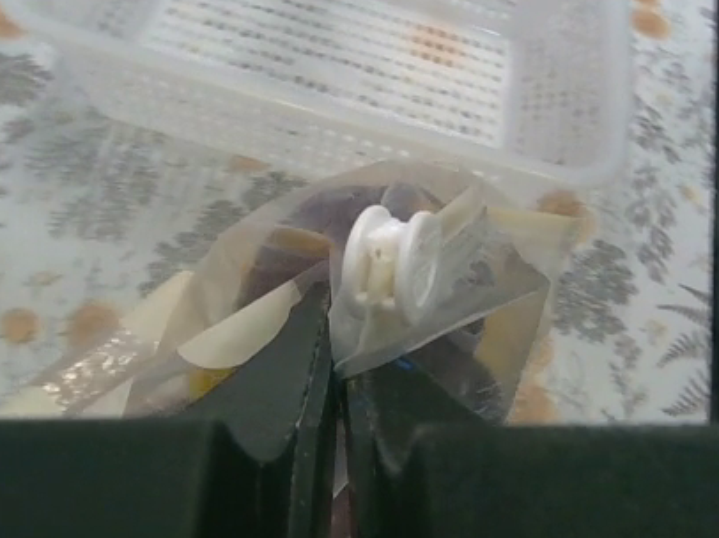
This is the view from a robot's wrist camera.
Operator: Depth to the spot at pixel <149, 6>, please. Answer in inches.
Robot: 19
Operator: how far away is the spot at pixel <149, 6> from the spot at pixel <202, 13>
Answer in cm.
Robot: 4
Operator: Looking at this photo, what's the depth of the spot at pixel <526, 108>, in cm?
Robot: 50
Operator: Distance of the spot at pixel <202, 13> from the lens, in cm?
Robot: 50
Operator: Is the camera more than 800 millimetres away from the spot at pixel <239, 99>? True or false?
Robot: false
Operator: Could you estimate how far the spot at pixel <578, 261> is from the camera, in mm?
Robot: 462
